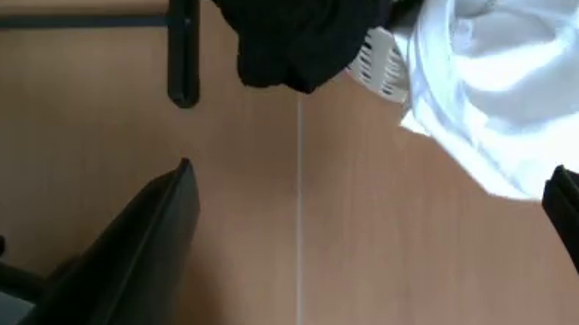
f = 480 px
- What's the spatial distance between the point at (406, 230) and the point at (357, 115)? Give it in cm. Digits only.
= 18.3
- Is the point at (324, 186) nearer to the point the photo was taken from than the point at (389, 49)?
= no
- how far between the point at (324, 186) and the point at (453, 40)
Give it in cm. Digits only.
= 37.6
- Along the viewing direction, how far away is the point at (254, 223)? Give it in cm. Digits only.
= 71.2
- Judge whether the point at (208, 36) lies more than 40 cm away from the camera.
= yes
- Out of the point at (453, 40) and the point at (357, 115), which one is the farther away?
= point at (357, 115)
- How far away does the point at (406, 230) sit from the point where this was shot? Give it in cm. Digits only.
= 68.2
